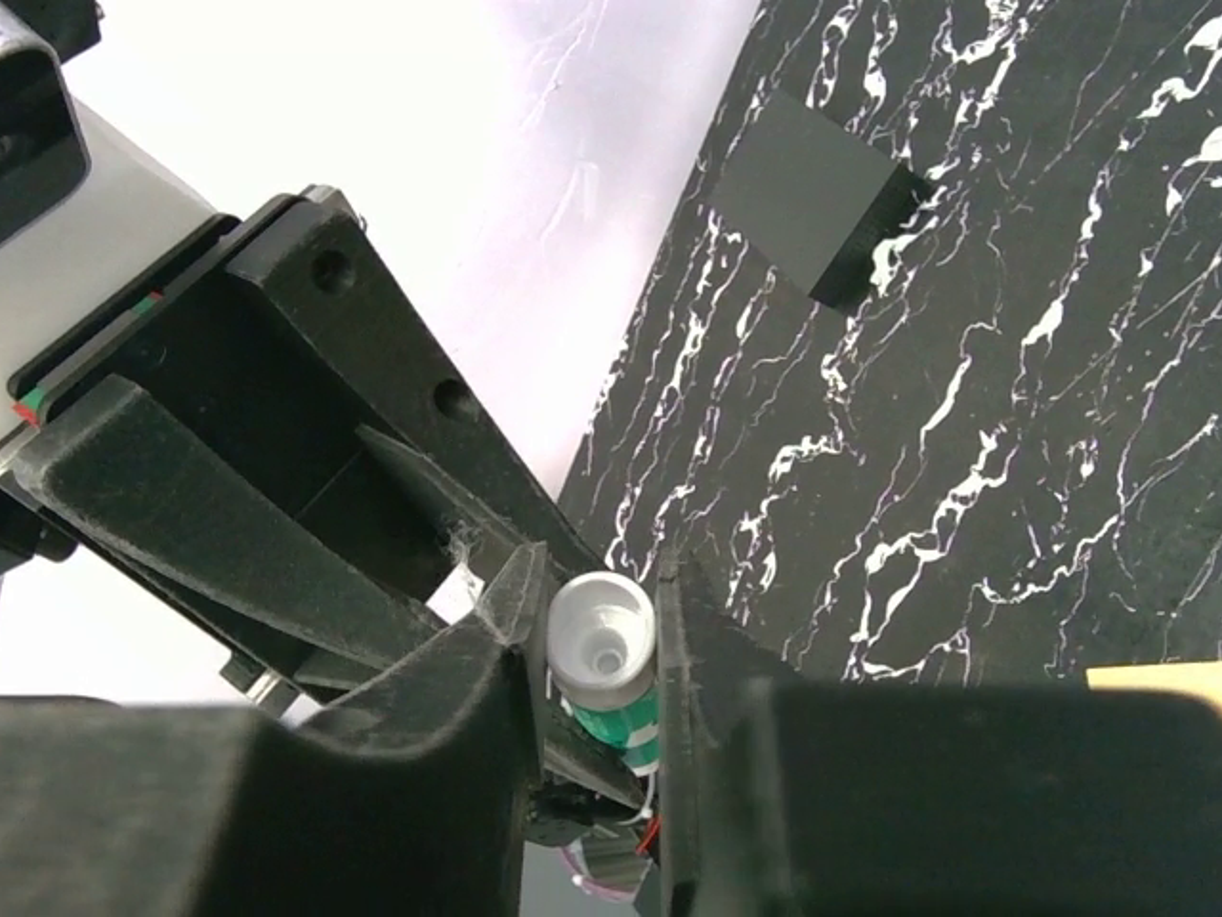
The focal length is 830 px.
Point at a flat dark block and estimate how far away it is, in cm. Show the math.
Pixel: (816, 203)
Edge pixels: (771, 264), (854, 135)
Size in pixels = √((854 - 771)² + (264 - 135)²) = 153 px
True size ≈ 9.9 cm
Distance from the camera = focal length · true size / size in pixels = 830 · 9.9 / 153 = 53.7 cm
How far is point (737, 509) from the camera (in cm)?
60.0
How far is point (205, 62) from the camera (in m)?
0.558
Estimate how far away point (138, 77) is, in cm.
54.2
